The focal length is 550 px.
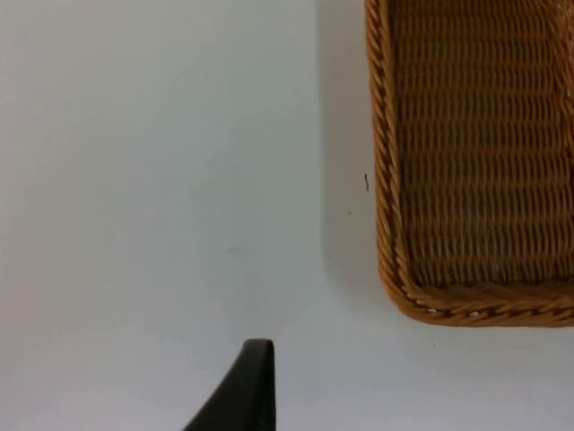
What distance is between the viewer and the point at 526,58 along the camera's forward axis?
423 millimetres

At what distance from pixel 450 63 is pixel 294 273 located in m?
0.20

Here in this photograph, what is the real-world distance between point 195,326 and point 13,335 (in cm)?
10.9

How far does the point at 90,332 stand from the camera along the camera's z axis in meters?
0.34

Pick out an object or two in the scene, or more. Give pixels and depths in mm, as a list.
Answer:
- basket (484, 162): 391 mm

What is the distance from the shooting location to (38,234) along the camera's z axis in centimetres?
35.9

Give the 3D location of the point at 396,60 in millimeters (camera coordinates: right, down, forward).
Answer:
(81, -124, 418)

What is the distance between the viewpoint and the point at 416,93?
0.41m

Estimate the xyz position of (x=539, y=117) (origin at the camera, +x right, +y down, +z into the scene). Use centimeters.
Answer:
(18.4, -8.0, 41.1)

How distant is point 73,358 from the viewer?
1.110ft

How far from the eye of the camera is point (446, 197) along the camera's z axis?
1.255ft

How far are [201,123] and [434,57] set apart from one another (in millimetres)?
182

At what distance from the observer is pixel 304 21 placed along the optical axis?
0.43 metres

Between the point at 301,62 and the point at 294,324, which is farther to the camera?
the point at 301,62

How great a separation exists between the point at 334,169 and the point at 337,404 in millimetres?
160

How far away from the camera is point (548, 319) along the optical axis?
31.8cm

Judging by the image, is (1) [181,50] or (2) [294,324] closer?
(2) [294,324]
